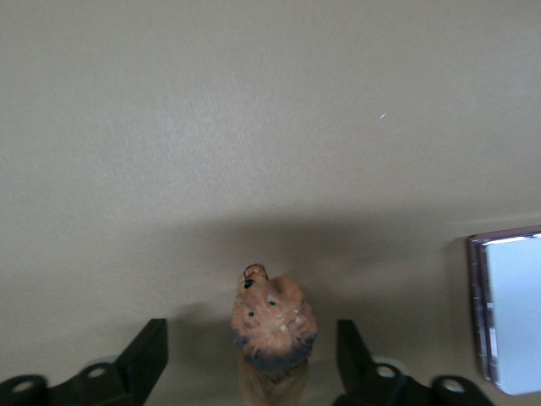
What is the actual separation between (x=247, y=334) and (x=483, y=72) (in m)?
0.185

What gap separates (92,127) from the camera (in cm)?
17.3

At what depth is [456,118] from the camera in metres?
0.180

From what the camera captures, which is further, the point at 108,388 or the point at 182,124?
the point at 182,124

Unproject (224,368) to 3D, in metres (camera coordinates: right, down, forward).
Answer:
(-0.028, 0.091, 0.184)

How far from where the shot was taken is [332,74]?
0.579 feet

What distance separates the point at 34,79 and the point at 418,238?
22.4 cm

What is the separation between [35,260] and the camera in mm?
176

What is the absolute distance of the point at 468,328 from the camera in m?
0.188

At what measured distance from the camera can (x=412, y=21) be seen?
6.94 inches

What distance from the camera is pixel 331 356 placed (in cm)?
18.5

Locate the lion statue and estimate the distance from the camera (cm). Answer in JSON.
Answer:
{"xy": [272, 325], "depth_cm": 11.5}

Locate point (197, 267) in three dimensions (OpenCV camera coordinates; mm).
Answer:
(-42, 34, 180)

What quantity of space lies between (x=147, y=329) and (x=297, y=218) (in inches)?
3.59

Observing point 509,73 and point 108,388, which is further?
point 509,73

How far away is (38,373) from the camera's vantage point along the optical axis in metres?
0.180

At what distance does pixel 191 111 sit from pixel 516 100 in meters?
0.180

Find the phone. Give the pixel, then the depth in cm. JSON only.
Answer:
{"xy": [516, 309], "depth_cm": 17.6}
